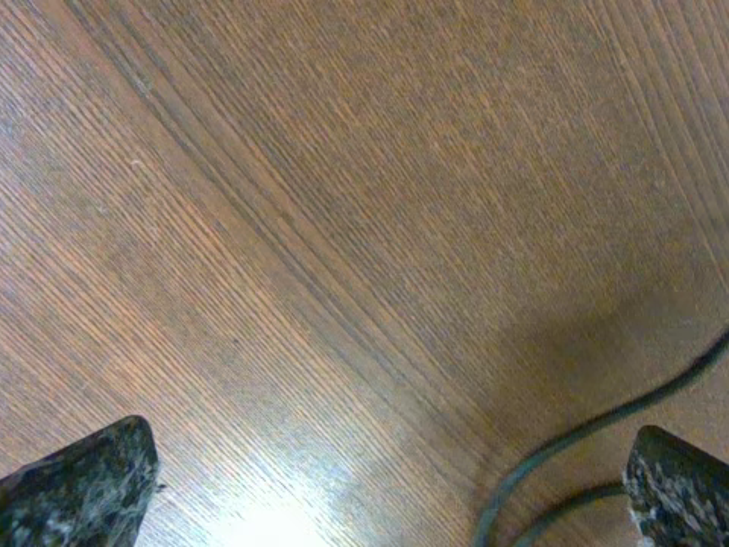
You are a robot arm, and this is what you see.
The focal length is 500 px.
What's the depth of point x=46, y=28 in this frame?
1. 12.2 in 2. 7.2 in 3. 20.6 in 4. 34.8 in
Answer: 2
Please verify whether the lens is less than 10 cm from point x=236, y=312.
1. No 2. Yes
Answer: 1
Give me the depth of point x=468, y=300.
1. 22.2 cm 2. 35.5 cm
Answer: 1
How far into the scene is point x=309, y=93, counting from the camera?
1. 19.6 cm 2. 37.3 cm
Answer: 1
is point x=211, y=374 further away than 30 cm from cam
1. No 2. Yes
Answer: 1
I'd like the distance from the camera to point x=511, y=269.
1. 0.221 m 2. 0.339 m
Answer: 1
